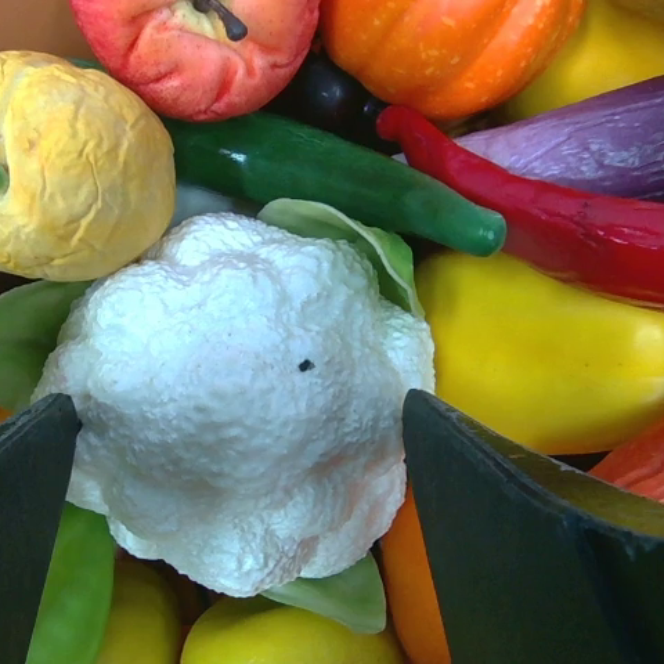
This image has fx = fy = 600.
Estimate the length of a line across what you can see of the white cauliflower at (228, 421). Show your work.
Real size: about 9.4 cm
Endpoints: (166, 562), (309, 238)
Size in the image = sqrt((309 - 166)^2 + (562 - 238)^2) = 354 px
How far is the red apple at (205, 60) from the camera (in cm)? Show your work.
Real size: about 5.2 cm
Endpoints: (100, 60), (303, 60)
Size in the image = 303 - 100 = 203 px
Depth = focal length * real size / size in the image = 600 * 5.2 / 203 = 15.4 cm
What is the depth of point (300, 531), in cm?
15.4
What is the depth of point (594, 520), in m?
0.072
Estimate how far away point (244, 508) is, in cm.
15.2
